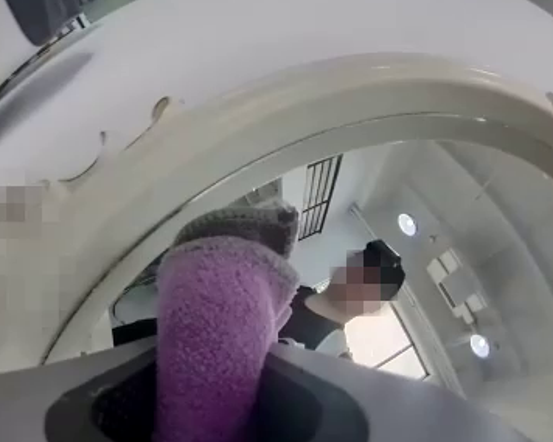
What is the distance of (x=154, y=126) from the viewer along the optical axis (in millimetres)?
146

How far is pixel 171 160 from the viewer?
0.129 m

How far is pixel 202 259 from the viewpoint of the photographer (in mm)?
74

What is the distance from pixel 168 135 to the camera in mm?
139

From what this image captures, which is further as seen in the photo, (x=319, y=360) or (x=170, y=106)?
(x=170, y=106)

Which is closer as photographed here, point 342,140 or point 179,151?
point 179,151

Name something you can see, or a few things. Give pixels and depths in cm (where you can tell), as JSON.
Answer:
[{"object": "mirror", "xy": [452, 296]}, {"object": "cloth", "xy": [212, 405], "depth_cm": 6.0}]

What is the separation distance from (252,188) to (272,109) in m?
0.061

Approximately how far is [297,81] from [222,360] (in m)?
0.176

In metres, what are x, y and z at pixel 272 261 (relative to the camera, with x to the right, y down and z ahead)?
(-0.001, 0.014, 0.084)

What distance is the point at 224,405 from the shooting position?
61mm

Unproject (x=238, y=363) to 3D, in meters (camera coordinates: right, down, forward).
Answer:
(-0.010, 0.044, 0.066)

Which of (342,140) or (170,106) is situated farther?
(342,140)

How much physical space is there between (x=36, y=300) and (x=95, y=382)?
10.0cm

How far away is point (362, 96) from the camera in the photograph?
16.2cm

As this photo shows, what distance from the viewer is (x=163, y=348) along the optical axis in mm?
66

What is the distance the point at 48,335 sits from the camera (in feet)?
0.326

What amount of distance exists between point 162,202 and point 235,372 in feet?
0.368
